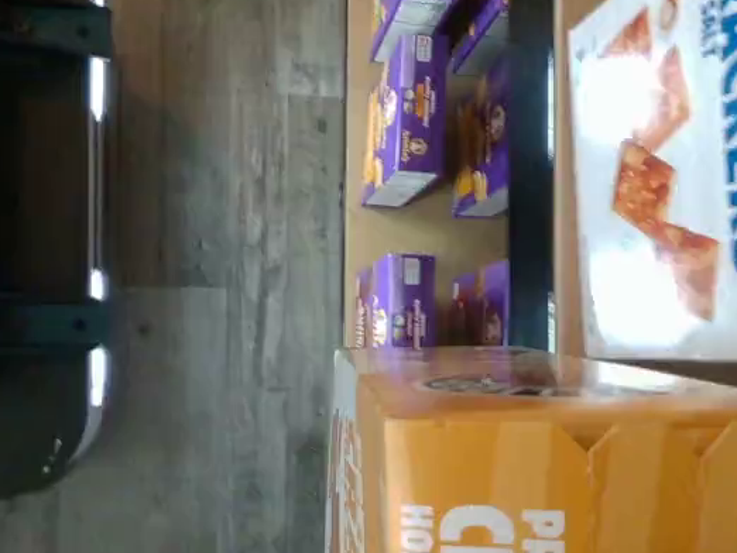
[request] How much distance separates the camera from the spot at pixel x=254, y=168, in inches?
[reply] 42 in from the camera.
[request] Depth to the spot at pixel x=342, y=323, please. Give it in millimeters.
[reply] The depth is 1045 mm.
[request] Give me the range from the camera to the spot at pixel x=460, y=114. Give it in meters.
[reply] 1.01 m or so.
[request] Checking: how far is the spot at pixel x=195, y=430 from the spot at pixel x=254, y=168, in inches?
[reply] Approximately 13 in.
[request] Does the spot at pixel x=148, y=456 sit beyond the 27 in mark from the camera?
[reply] Yes
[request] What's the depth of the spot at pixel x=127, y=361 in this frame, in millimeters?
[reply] I'd estimate 1026 mm.
